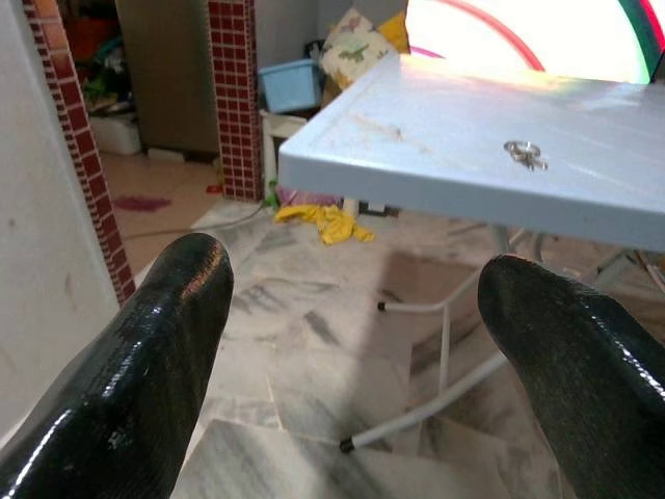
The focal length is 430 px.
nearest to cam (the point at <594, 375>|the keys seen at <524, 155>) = The point at <594, 375>.
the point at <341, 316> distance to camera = 127.3cm.
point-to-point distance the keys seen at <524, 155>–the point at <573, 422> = 44.5cm.
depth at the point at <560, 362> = 7.4cm.
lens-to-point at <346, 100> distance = 61.1cm.
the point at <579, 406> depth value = 6.9cm.
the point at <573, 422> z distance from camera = 7.1cm.
